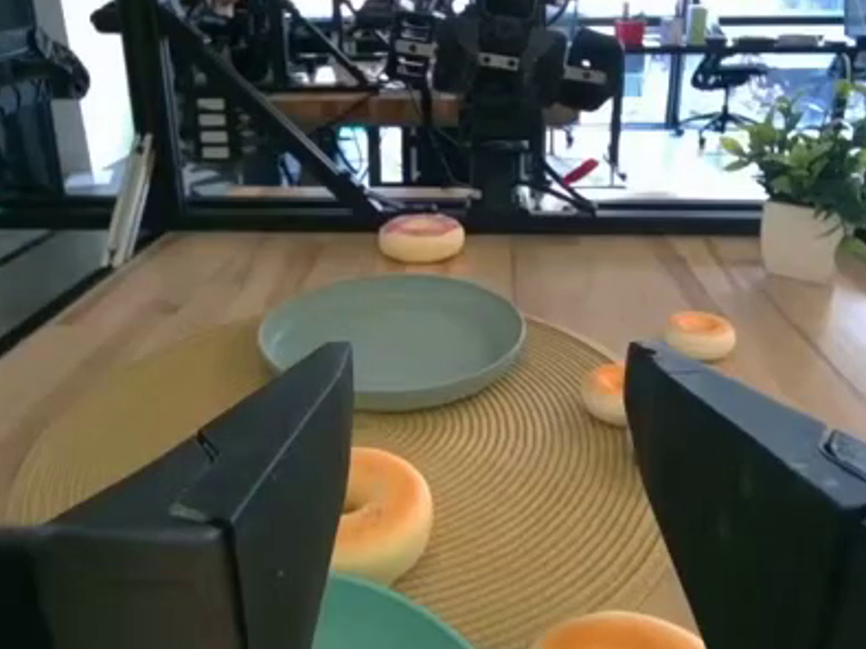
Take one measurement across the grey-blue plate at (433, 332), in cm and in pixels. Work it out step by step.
Physical size ≈ 17.8 cm
Edges: (259, 343), (520, 343)
Size in the image = 520 - 259 = 261 px
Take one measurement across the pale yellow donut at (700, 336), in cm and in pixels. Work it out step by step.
Physical size ≈ 4.3 cm
Edges: (669, 328), (733, 344)
Size in the image = √((733 - 669)² + (344 - 328)²) = 66 px
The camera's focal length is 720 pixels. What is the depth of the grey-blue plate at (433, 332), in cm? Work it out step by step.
Depth = focal length · physical size / size in the image = 720 · 17.8 / 261 = 49.1 cm
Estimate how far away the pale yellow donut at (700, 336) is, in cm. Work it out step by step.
Depth = focal length · physical size / size in the image = 720 · 4.3 / 66 = 46.9 cm
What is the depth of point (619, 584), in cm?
30.4
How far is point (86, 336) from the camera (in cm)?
53.3
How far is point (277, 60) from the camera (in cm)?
194.8
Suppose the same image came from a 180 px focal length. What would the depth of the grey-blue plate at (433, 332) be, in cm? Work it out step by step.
Depth = focal length · physical size / size in the image = 180 · 17.8 / 261 = 12.3 cm
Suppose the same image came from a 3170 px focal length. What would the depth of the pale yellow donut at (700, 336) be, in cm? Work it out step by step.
Depth = focal length · physical size / size in the image = 3170 · 4.3 / 66 = 206.5 cm
